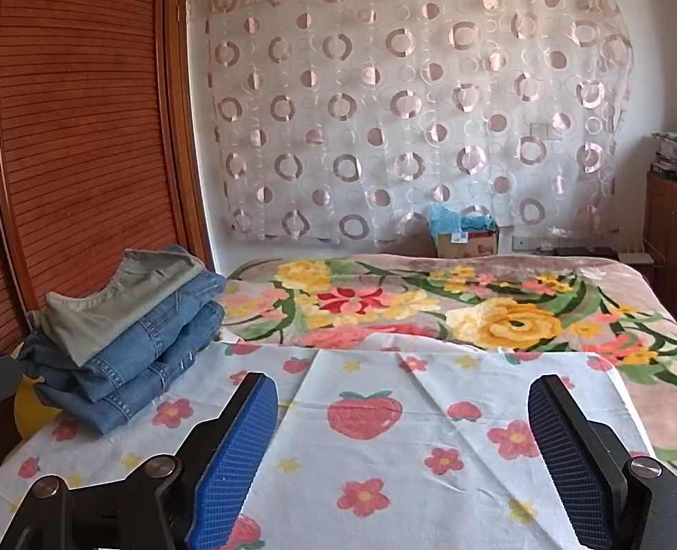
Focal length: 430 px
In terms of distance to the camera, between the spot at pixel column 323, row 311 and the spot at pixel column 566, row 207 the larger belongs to the spot at pixel column 566, row 207.
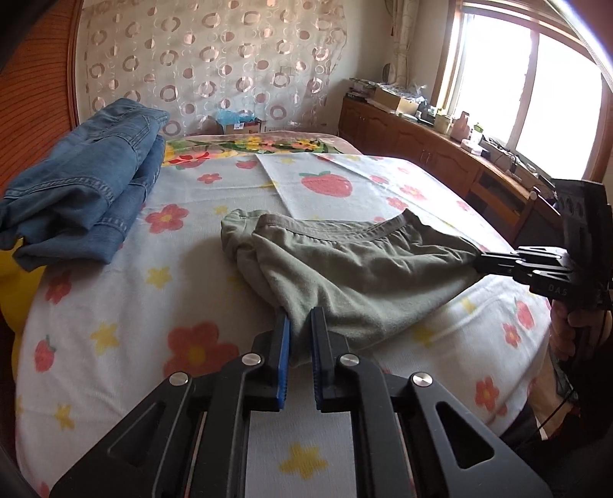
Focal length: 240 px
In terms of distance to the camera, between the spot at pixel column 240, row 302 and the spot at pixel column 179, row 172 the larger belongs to the spot at pixel column 179, row 172.
